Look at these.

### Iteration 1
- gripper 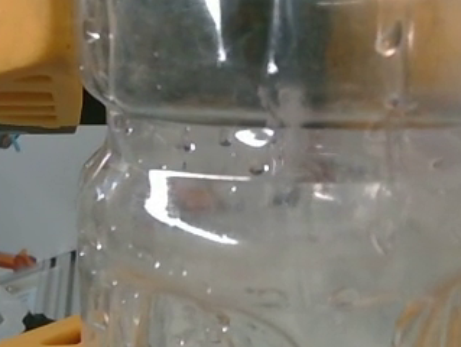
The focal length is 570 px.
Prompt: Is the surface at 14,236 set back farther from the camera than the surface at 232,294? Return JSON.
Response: {"answer": true}

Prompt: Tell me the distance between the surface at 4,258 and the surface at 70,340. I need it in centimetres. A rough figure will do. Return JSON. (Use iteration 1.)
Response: {"answer_cm": 82}


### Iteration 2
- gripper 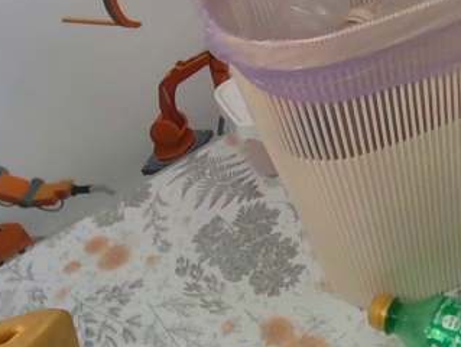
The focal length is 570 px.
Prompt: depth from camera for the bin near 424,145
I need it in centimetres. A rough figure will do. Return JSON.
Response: {"answer_cm": 39}

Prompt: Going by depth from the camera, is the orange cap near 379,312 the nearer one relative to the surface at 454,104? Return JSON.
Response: {"answer": false}

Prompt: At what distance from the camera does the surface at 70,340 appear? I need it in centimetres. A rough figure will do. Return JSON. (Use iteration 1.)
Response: {"answer_cm": 8}


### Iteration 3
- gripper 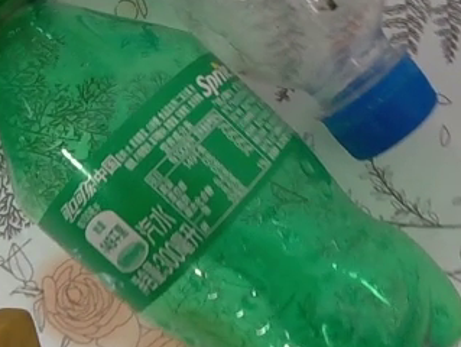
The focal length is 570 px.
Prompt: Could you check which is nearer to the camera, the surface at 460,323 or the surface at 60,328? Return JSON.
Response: {"answer": "surface at 460,323"}

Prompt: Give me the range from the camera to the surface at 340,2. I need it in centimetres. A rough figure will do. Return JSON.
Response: {"answer_cm": 14}

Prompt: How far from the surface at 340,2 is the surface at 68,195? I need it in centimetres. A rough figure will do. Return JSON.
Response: {"answer_cm": 8}

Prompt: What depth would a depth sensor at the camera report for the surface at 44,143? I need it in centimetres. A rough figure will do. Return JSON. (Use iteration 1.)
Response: {"answer_cm": 77}


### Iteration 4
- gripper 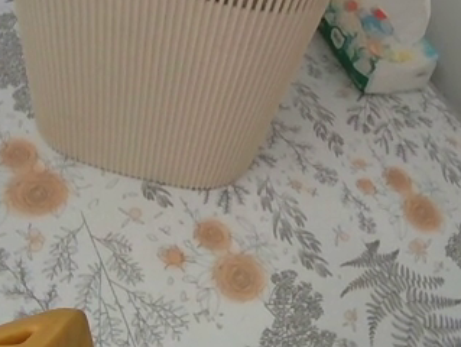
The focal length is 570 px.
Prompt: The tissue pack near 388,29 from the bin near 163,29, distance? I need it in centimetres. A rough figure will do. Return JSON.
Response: {"answer_cm": 35}

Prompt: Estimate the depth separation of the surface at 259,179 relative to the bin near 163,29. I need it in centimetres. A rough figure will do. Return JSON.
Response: {"answer_cm": 16}

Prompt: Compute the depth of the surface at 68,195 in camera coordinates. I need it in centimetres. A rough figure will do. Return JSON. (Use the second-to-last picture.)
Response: {"answer_cm": 13}

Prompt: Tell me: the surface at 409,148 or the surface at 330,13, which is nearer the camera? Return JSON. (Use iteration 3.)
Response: {"answer": "surface at 330,13"}

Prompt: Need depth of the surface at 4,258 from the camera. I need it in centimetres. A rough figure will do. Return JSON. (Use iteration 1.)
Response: {"answer_cm": 84}

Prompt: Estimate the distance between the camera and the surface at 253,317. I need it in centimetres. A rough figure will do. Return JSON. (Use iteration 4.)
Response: {"answer_cm": 43}

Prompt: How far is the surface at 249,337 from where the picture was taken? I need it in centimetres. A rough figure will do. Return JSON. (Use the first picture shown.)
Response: {"answer_cm": 6}

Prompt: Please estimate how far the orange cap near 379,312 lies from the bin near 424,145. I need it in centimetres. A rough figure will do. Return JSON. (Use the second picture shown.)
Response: {"answer_cm": 16}

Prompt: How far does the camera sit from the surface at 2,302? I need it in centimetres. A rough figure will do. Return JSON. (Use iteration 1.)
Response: {"answer_cm": 49}

